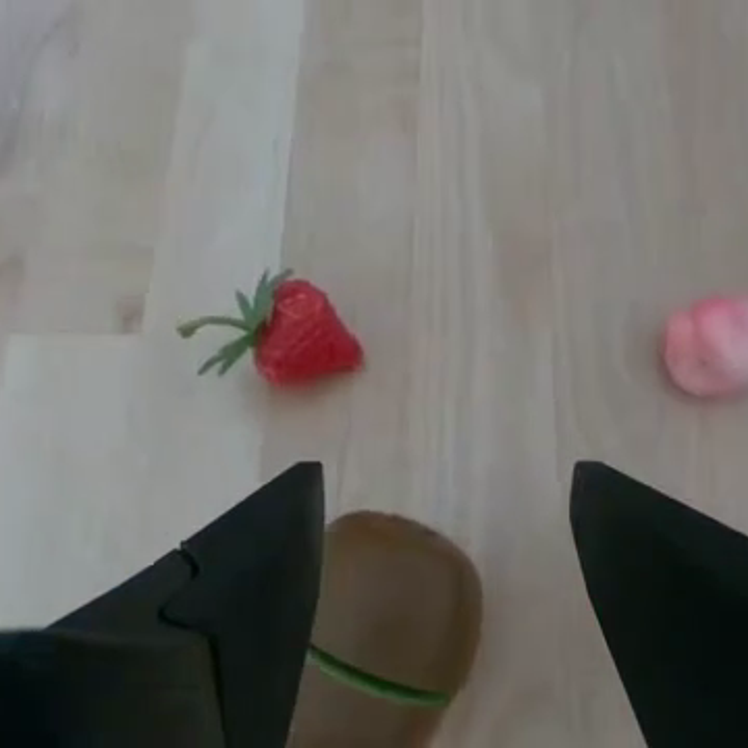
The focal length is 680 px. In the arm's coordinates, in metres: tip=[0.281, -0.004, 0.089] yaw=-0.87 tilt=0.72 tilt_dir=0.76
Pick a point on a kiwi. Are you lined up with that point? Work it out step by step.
Kiwi: at (385, 622)
Going straight down, the gripper lands at: (447, 547)
Error right in the image ≈ -0.015 m
Error up in the image ≈ -0.018 m
Image right, in the arm's axes = (cos(yaw), sin(yaw)) = (cos(-0.87), sin(-0.87)) = (0.645, -0.764)
Image up, in the arm's axes = (-sin(yaw), cos(yaw)) = (0.764, 0.645)
Move = error right × image right + error up × image up = -0.015 × (0.645, -0.764) + (-0.018) × (0.764, 0.645) = (-0.023, 0.000) m
Target = tip + move = (0.281, -0.004) + (-0.023, 0.000) = (0.258, -0.004) m
Length of the move = √((-0.023)² + 0.000²) = 0.023 m
Lined up (within 0.02 m)? 0.023 ≥ 0.02, so no
